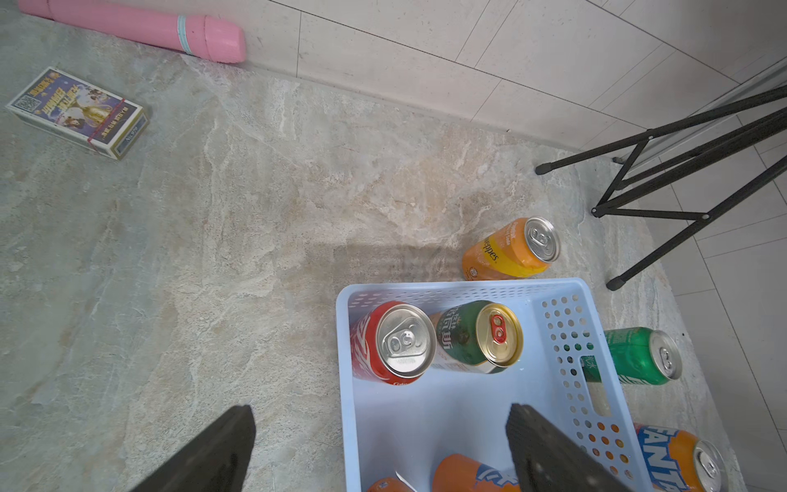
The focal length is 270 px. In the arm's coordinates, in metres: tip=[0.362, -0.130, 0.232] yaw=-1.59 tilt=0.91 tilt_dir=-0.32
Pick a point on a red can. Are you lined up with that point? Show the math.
Red can: at (392, 341)
Spot straight below the gripper: (307, 388)
Gap right in the image: about 0.047 m
Gap up in the image: about 0.035 m
Image right, in the arm's axes = (cos(yaw), sin(yaw)) = (cos(-1.59), sin(-1.59)) = (-0.019, -1.000)
Image up, in the arm's axes = (-sin(yaw), cos(yaw)) = (1.000, -0.019)
Move = gap right * image right + gap up * image up = 0.047 * (-0.019, -1.000) + 0.035 * (1.000, -0.019) = (0.034, -0.048) m
New position = tip + move = (0.362, -0.130) + (0.034, -0.048) = (0.396, -0.178) m
Distance to move = sqrt(0.034^2 + (-0.048)^2) = 0.059 m
Lined up (within 0.02 m)? 0.059 >= 0.02, so no
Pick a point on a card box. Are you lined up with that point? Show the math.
Card box: at (80, 113)
Spot straight below the gripper: (307, 388)
Gap right in the image: about -0.245 m
Gap up in the image: about 0.238 m
Image right, in the arm's axes = (cos(yaw), sin(yaw)) = (cos(-1.59), sin(-1.59)) = (-0.019, -1.000)
Image up, in the arm's axes = (-sin(yaw), cos(yaw)) = (1.000, -0.019)
Move = gap right * image right + gap up * image up = -0.245 * (-0.019, -1.000) + 0.238 * (1.000, -0.019) = (0.243, 0.240) m
New position = tip + move = (0.362, -0.130) + (0.243, 0.240) = (0.605, 0.110) m
Distance to move = sqrt(0.243^2 + 0.240^2) = 0.342 m
Lined up (within 0.02 m)? 0.342 >= 0.02, so no
